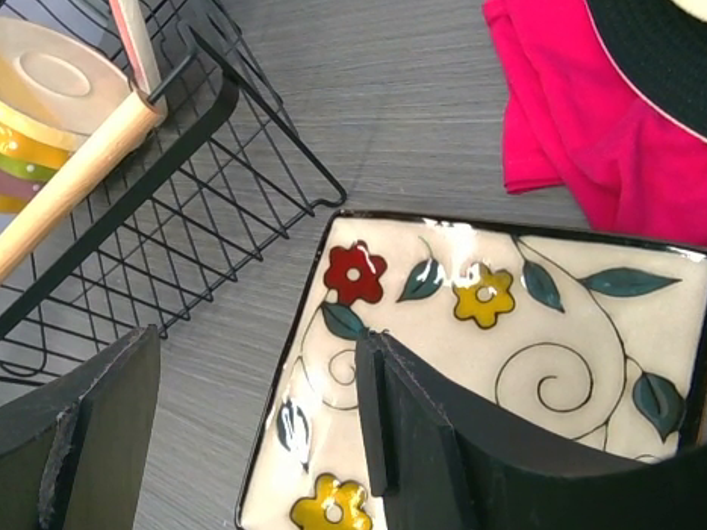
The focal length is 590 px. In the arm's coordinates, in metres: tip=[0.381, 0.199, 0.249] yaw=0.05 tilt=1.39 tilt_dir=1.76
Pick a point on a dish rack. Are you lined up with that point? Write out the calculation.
Dish rack: at (208, 162)
Going straight down, the gripper lands at: (518, 470)
Gap right in the image ≈ -0.225 m
Gap up in the image ≈ 0.294 m
Image right, in the arm's axes = (cos(yaw), sin(yaw)) = (cos(0.05), sin(0.05)) = (0.999, 0.050)
Image up, in the arm's axes = (-sin(yaw), cos(yaw)) = (-0.050, 0.999)
Move = gap right × image right + gap up × image up = -0.225 × (0.999, 0.050) + 0.294 × (-0.050, 0.999) = (-0.239, 0.282) m
Goal = tip + move = (0.381, 0.199) + (-0.239, 0.282) = (0.142, 0.481) m
Length of the move = √((-0.239)² + 0.282²) = 0.370 m
Lined up (within 0.02 m)? 0.370 ≥ 0.02, so no
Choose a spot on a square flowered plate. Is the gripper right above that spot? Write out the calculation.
Square flowered plate: at (585, 332)
Going straight down, the gripper lands at: (518, 470)
Gap right in the image ≈ 0.053 m
Gap up in the image ≈ 0.051 m
Image right, in the arm's axes = (cos(yaw), sin(yaw)) = (cos(0.05), sin(0.05)) = (0.999, 0.050)
Image up, in the arm's axes = (-sin(yaw), cos(yaw)) = (-0.050, 0.999)
Move = gap right × image right + gap up × image up = 0.053 × (0.999, 0.050) + 0.051 × (-0.050, 0.999) = (0.050, 0.054) m
Goal = tip + move = (0.381, 0.199) + (0.050, 0.054) = (0.431, 0.253) m
Length of the move = √(0.050² + 0.054²) = 0.074 m
Lined up (within 0.02 m)? 0.074 ≥ 0.02, so no
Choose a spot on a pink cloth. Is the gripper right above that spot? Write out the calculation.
Pink cloth: at (580, 132)
Going straight down, the gripper lands at: (518, 470)
Gap right in the image ≈ 0.074 m
Gap up in the image ≈ 0.171 m
Image right, in the arm's axes = (cos(yaw), sin(yaw)) = (cos(0.05), sin(0.05)) = (0.999, 0.050)
Image up, in the arm's axes = (-sin(yaw), cos(yaw)) = (-0.050, 0.999)
Move = gap right × image right + gap up × image up = 0.074 × (0.999, 0.050) + 0.171 × (-0.050, 0.999) = (0.065, 0.175) m
Goal = tip + move = (0.381, 0.199) + (0.065, 0.175) = (0.446, 0.374) m
Length of the move = √(0.065² + 0.175²) = 0.187 m
Lined up (within 0.02 m)? 0.187 ≥ 0.02, so no
